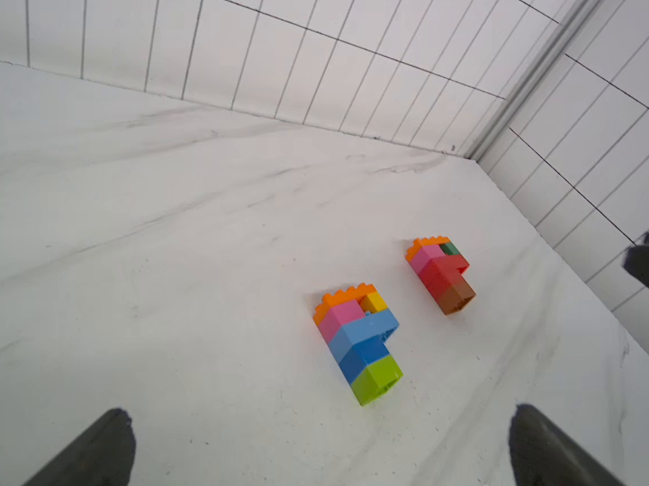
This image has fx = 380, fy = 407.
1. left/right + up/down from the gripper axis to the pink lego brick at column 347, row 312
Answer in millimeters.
The alignment correction needed for the pink lego brick at column 347, row 312 in the tool frame is 33 millimetres to the right and 149 millimetres down.
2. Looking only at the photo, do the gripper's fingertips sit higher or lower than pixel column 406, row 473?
The gripper's fingertips are higher in the photo.
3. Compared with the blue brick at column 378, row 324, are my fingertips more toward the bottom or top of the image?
The fingertips are nearer the bottom of the image than the blue brick at column 378, row 324.
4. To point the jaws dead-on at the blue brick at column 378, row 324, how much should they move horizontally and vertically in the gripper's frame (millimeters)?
Aligning the claw with the blue brick at column 378, row 324 in the gripper's own frame takes 61 millimetres to the right and 161 millimetres down.
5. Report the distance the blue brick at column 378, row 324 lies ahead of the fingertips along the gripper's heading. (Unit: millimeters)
Counting only the direction the gripper points, the blue brick at column 378, row 324 is ahead of the jaw tips by 205 millimetres.
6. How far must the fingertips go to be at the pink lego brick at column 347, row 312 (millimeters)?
Measured from the fingertips, the pink lego brick at column 347, row 312 is 257 millimetres away.
